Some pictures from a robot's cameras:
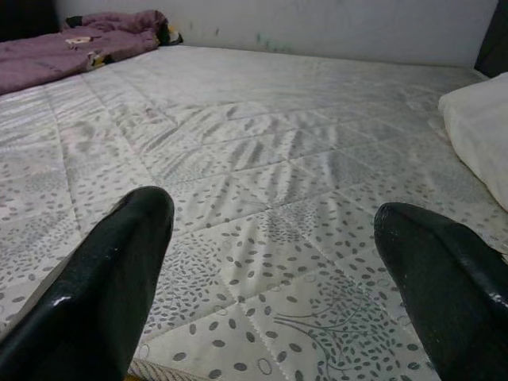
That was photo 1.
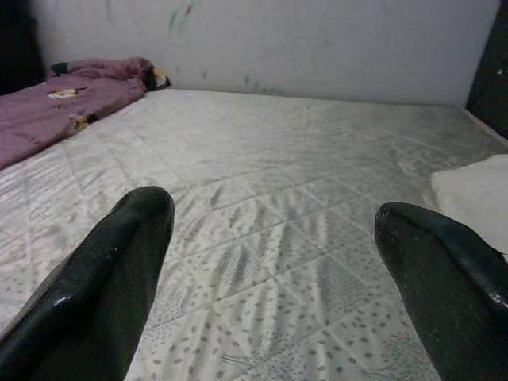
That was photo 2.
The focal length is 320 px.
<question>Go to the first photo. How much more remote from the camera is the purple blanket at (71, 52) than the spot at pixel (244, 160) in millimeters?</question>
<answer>562 millimeters</answer>
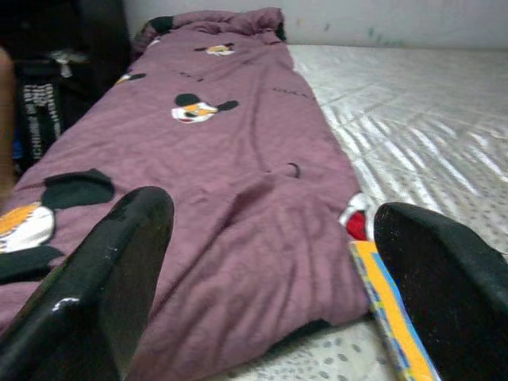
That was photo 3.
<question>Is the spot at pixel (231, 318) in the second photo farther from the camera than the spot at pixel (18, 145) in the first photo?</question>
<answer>no</answer>
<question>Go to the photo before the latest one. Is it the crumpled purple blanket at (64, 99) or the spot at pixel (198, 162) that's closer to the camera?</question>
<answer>the spot at pixel (198, 162)</answer>
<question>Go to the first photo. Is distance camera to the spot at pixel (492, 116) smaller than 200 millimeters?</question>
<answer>no</answer>
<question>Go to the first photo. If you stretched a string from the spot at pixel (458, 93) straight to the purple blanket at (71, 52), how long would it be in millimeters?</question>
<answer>1111 millimeters</answer>
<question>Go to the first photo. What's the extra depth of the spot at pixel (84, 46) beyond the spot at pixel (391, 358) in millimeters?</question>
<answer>911 millimeters</answer>
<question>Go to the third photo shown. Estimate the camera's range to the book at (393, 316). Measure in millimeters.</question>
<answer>272 millimeters</answer>
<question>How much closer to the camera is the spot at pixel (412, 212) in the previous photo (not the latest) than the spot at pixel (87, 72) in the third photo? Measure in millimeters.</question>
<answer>941 millimeters</answer>
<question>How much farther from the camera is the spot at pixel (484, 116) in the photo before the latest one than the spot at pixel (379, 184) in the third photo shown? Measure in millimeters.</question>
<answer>559 millimeters</answer>
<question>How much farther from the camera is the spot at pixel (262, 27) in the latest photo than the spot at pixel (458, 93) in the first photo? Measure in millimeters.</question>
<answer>579 millimeters</answer>
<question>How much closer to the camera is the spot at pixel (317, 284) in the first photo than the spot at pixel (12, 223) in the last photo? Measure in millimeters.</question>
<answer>82 millimeters</answer>
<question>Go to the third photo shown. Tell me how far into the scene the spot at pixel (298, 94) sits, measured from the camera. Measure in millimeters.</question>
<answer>730 millimeters</answer>
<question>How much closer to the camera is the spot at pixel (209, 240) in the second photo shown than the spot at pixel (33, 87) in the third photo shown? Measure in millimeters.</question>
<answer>477 millimeters</answer>
